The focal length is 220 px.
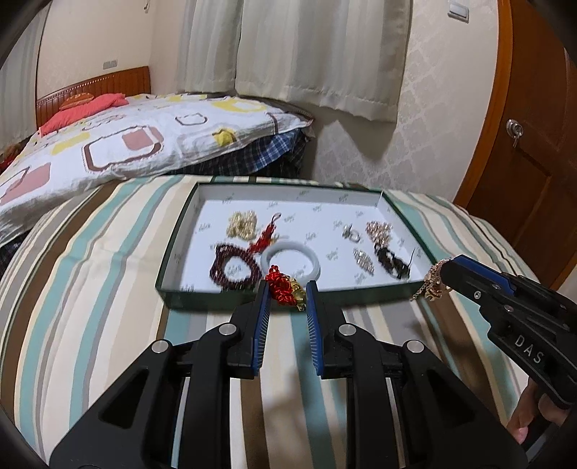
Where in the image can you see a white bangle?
(290,262)

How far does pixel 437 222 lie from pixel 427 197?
0.188 m

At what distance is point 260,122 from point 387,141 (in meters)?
0.512

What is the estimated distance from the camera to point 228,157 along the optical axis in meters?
0.731

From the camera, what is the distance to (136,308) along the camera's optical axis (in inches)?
7.21

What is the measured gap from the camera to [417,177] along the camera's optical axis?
0.777 metres

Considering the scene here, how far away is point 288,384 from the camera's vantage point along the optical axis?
15.6cm

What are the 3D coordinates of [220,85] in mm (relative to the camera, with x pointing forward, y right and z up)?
(1034, -395, 848)

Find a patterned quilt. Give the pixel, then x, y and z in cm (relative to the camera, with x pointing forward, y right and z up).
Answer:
[126,144], at (48.4, -47.5, 25.7)

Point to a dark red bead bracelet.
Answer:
(234, 266)

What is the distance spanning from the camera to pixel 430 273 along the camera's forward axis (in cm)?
14.9

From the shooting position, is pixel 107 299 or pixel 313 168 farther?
pixel 313 168

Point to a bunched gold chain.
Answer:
(435, 284)

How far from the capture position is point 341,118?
85.6cm

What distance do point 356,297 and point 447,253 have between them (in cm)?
23.9

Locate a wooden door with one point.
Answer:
[533, 161]

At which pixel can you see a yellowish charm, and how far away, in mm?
(283, 288), 121 mm

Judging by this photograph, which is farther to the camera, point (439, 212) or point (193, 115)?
point (193, 115)

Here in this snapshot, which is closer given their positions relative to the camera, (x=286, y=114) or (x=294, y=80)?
(x=294, y=80)

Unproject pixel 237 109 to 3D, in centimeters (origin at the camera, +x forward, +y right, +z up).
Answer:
(82.0, -21.7, 52.4)

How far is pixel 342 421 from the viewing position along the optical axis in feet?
0.428

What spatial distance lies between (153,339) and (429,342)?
0.288 metres

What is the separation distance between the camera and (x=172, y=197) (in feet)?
1.139
